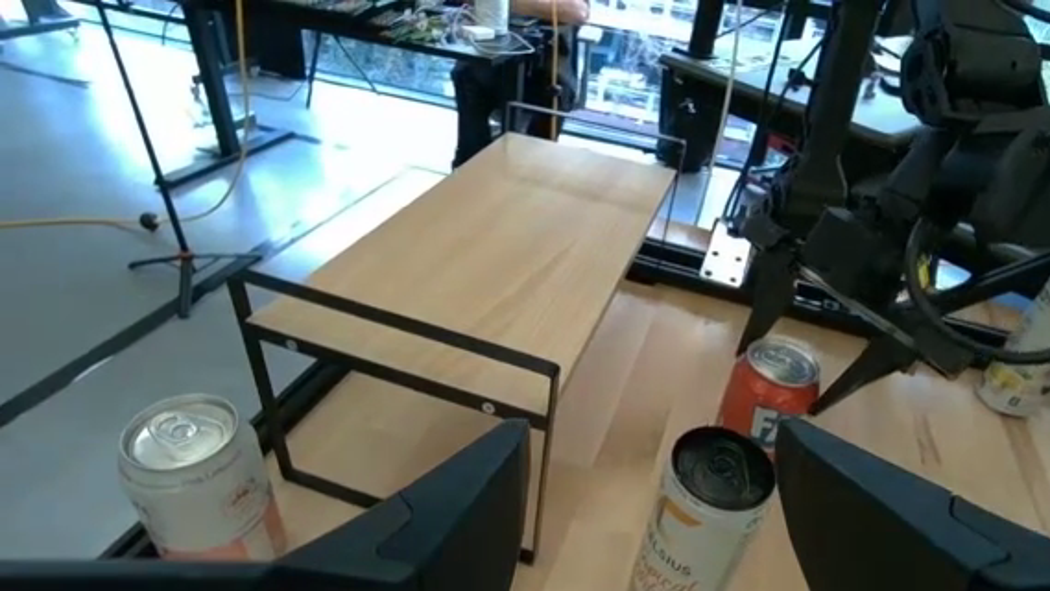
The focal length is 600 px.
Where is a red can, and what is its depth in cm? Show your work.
Position in the image: (772, 388)
Edges: (732, 368), (805, 411)
Size in pixels = √((805 − 732)² + (411 − 368)²) = 85 px
True size ≈ 6.1 cm
Distance = focal length × true size ÷ size in pixels = 600 × 6.1 ÷ 85 = 43.1 cm
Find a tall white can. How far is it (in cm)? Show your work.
Position in the image: (720, 471)
Edges: (649, 523), (738, 559)
Size in pixels = √((738 − 649)² + (559 − 523)²) = 96 px
True size ≈ 4.9 cm
Distance = focal length × true size ÷ size in pixels = 600 × 4.9 ÷ 96 = 30.6 cm
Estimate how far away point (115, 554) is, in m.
0.362
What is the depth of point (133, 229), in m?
2.186
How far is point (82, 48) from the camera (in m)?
3.575
